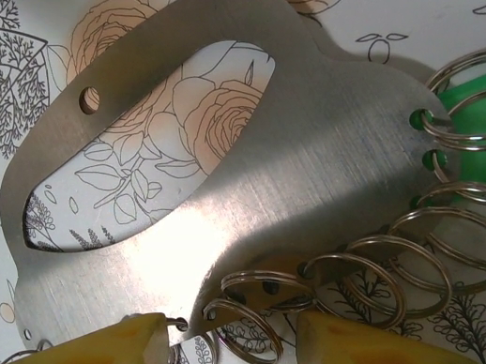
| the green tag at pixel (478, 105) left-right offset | Right by 49 millimetres. |
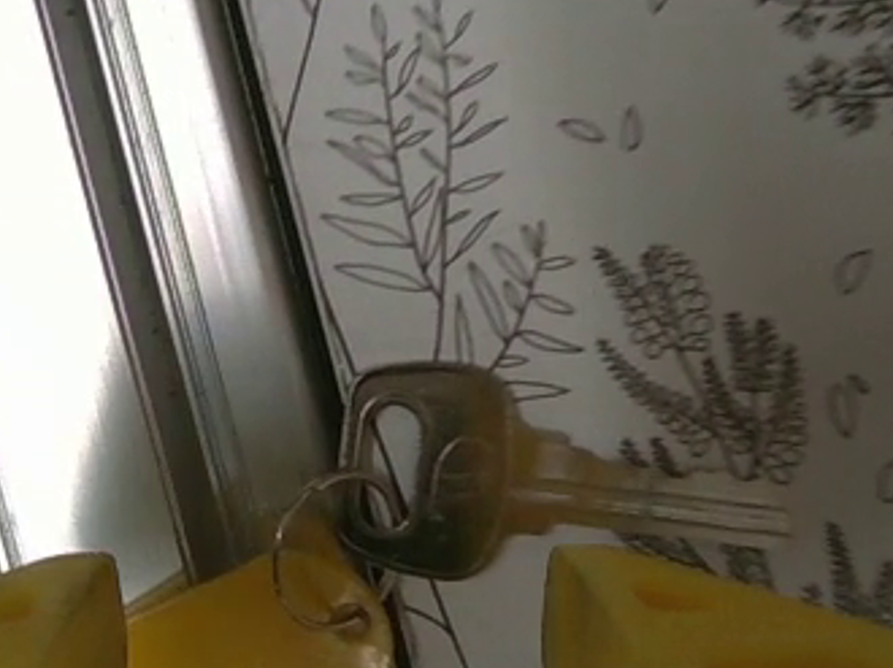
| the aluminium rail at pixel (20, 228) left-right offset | Left by 37 millimetres. |
